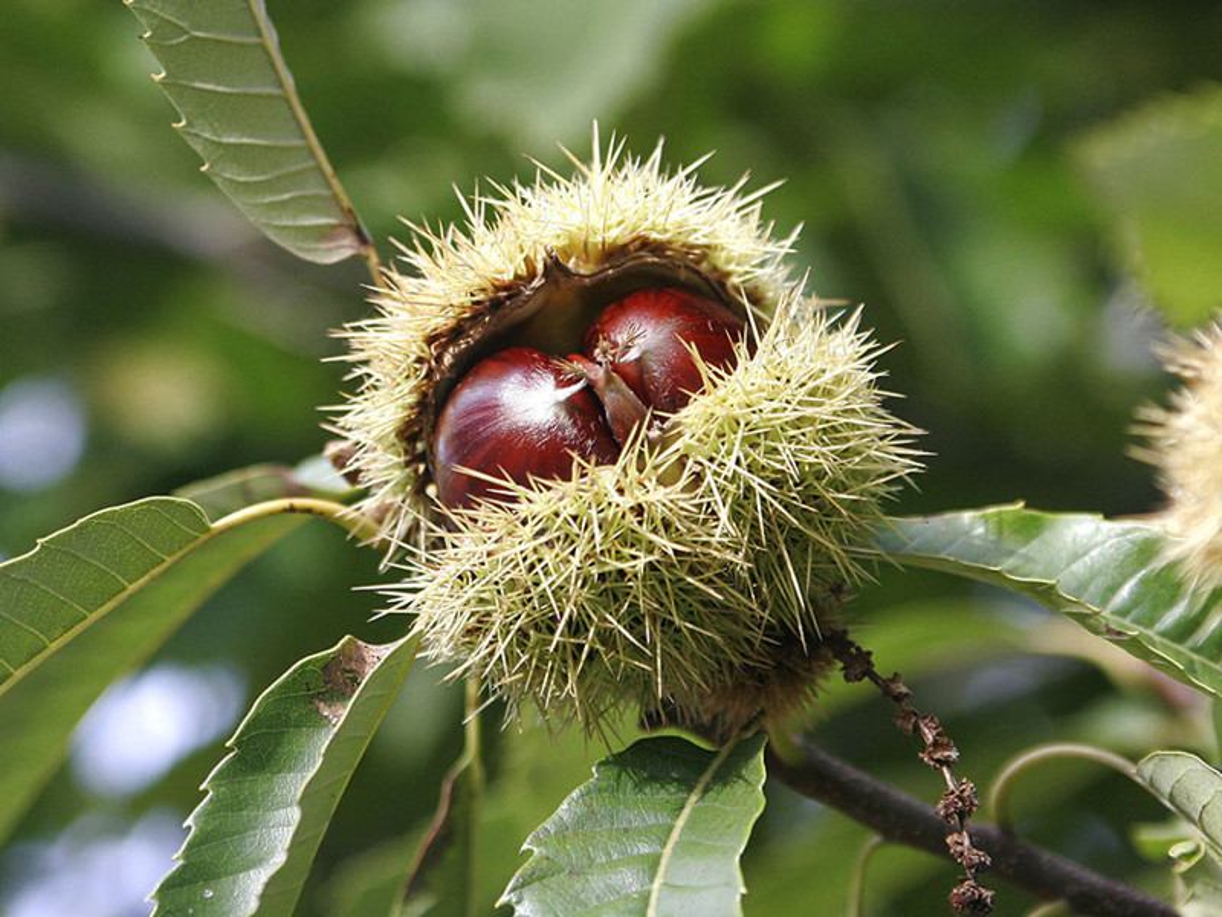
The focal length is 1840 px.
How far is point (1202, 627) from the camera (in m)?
0.26
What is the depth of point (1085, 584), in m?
0.27
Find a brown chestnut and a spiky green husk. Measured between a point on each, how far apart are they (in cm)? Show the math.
Brown chestnut: pixel (517, 425), depth ≈ 25.7 cm
Spiky green husk: pixel (671, 509), depth ≈ 24.2 cm
Difference across the image ≈ 2.4 cm
Depth difference = 25.7 - 24.2 = 1.5 cm
Distance = √(difference across the image² + depth difference²) = √(2.4² + 1.5²) = 2.8 cm
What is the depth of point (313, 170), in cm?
29.3
